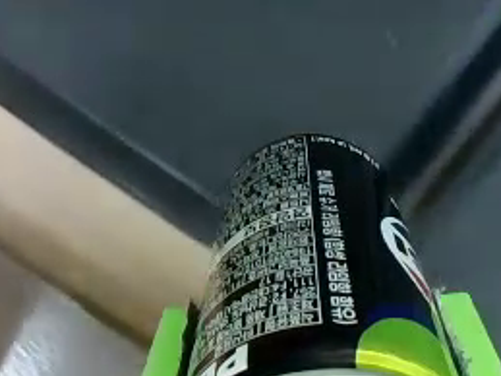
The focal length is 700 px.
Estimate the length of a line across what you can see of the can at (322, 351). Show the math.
Physical size ≈ 4.4 cm
Edges: (192, 351), (451, 351)
Apparent size = 451 - 192 = 259 px
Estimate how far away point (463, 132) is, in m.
0.273
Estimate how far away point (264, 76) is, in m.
0.266
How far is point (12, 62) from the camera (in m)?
0.263
